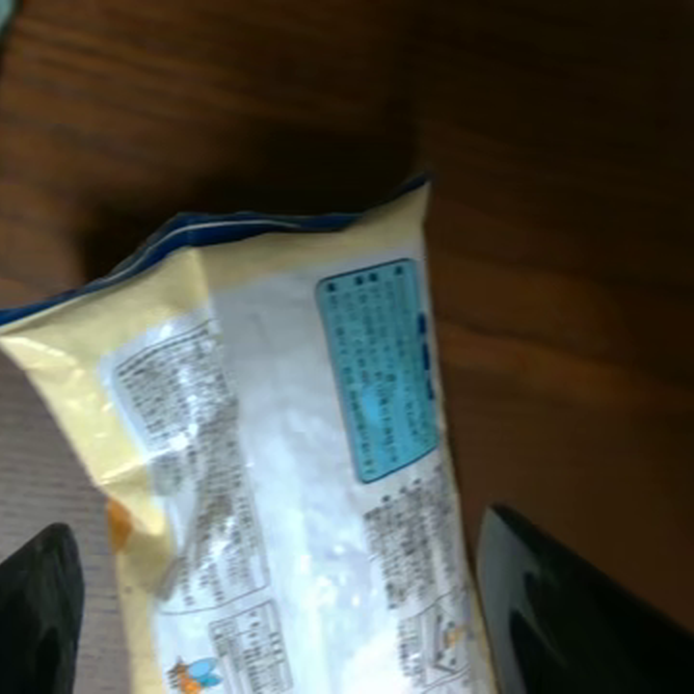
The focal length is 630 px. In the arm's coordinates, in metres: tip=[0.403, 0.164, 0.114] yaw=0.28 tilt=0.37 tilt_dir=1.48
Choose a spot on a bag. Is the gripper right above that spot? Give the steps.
Bag: at (228, 367)
Going straight down, the gripper lands at: (225, 449)
Gap right in the picture ≈ 0.001 m
Gap up in the picture ≈ 0.023 m
Picture right, in the arm's axes = (cos(yaw), sin(yaw)) = (cos(0.28), sin(0.28)) = (0.961, 0.276)
Picture up, in the arm's axes = (-sin(yaw), cos(yaw)) = (-0.276, 0.961)
Move = gap right × picture right + gap up × picture up = 0.001 × (0.961, 0.276) + 0.023 × (-0.276, 0.961) = (-0.005, 0.022) m
New position = tip + move = (0.403, 0.164) + (-0.005, 0.022) = (0.398, 0.186) m
Distance to move = √((-0.005)² + 0.022²) = 0.023 m
Lined up (within 0.02 m)? 0.023 ≥ 0.02, so no
